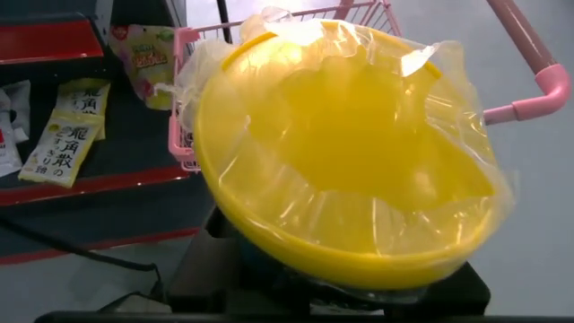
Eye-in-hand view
Which has the larger depth value, pixel (75,280) or pixel (108,141)? Tell me briefly. It's pixel (75,280).
depth of pixel (126,145)
Tell me briefly. It's roughly 30.3 in from the lens.
what is distance between pixel (126,145) and pixel (496,262)
Tell me briefly. They're about 55.1 in apart.
Can you tell how far pixel (125,288) is from the camera? Tell me briefly. Pixel (125,288) sits about 42.1 in away.
Depth check: which is nearer the camera, pixel (124,283) or pixel (149,79)? Tell me briefly. That would be pixel (149,79).
What's the spatial distance between pixel (75,280) and pixel (149,79)? Tell me briefly. Estimated: 32.9 in.
How far off is pixel (496,262) from whoever took this picture? Tell me briefly. It's 46.9 in away.
